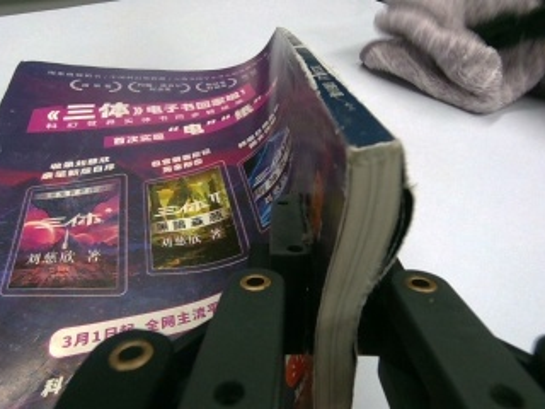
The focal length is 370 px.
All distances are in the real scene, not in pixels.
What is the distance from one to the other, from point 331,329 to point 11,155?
19.1cm

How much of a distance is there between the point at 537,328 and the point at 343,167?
13.9 cm

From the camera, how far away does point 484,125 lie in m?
0.264

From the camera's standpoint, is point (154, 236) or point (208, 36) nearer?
point (154, 236)

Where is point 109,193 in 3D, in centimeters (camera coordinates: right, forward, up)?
(-7.7, 17.6, 0.5)

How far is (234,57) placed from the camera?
1.039 ft

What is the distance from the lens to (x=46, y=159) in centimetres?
18.9

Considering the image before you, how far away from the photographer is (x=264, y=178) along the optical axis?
0.177m

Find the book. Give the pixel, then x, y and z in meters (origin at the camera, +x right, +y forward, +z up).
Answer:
(174, 196), at (-0.047, 0.178, 0.004)

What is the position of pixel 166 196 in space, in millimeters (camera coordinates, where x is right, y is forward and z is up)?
(-51, 177, 4)

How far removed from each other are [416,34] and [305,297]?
0.260 m

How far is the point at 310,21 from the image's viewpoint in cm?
40.6

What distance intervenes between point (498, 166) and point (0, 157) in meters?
0.279

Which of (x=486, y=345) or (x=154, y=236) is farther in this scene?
(x=154, y=236)

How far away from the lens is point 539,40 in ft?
0.854

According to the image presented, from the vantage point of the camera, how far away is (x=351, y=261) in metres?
0.064

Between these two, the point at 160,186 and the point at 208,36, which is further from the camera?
the point at 208,36

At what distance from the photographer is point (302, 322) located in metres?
0.080
